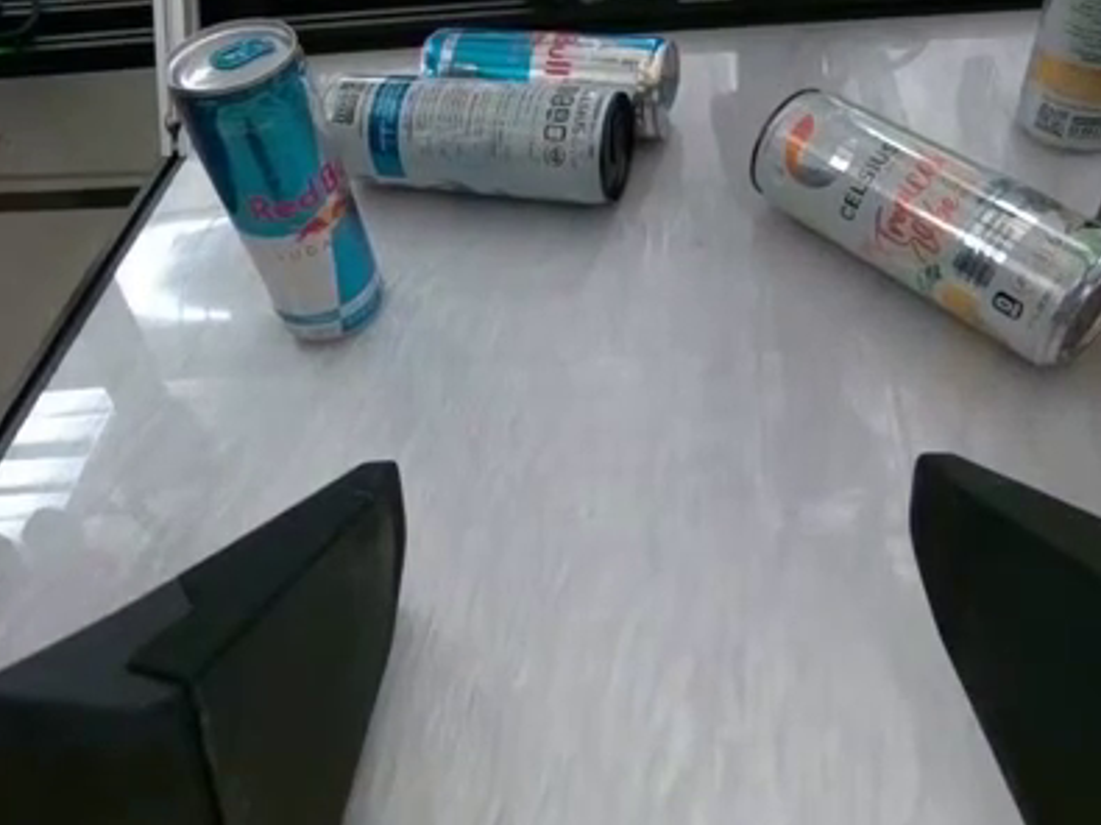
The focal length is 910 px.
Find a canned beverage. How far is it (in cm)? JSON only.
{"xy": [1024, 266], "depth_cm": 33.2}
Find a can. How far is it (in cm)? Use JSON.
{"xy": [528, 140], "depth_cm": 42.9}
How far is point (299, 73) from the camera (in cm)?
34.2
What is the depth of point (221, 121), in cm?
33.5
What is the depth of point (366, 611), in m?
0.091
